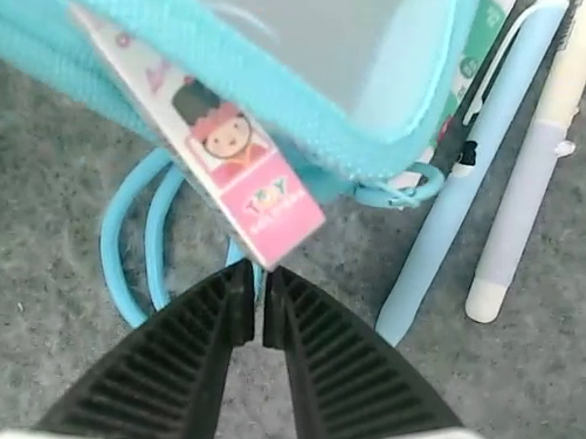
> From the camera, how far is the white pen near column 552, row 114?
17.5 centimetres
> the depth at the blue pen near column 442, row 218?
17.8 centimetres
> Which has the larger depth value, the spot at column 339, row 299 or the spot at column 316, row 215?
the spot at column 339, row 299
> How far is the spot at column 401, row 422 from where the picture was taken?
8.5 centimetres
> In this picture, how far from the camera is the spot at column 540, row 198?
17.9 centimetres
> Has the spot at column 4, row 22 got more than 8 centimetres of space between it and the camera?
yep
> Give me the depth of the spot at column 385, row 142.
11.1 centimetres
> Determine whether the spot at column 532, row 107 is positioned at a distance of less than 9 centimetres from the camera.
nope
